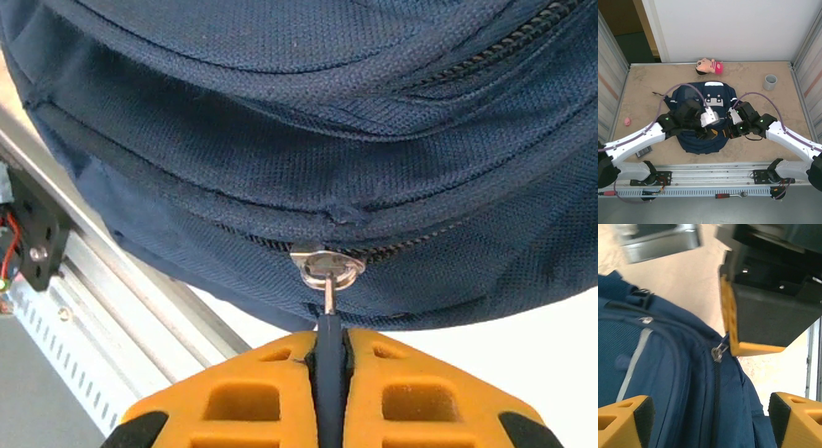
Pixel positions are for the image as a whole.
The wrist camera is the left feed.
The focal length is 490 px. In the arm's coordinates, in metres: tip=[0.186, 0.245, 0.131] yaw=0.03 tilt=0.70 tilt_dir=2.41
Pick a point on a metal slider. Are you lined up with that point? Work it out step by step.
Metal slider: pixel (324, 265)
Spot straight below the gripper: (380, 328)
Offset right in the picture ~ 0.004 m
Offset up in the picture ~ 0.019 m
Picture right, in the arm's axes = (cos(yaw), sin(yaw)) = (cos(0.03), sin(0.03)) = (1.000, 0.030)
Picture up, in the arm's axes = (-sin(yaw), cos(yaw)) = (-0.030, 1.000)
Move = offset right * picture right + offset up * picture up = 0.004 * (1.000, 0.030) + 0.019 * (-0.030, 1.000) = (0.003, 0.019) m
Goal = tip + move = (0.186, 0.245) + (0.003, 0.019) = (0.189, 0.264) m
Distance to move = sqrt(0.003**2 + 0.019**2) = 0.019 m
Lined up (within 0.02 m)? 0.019 < 0.02, so yes
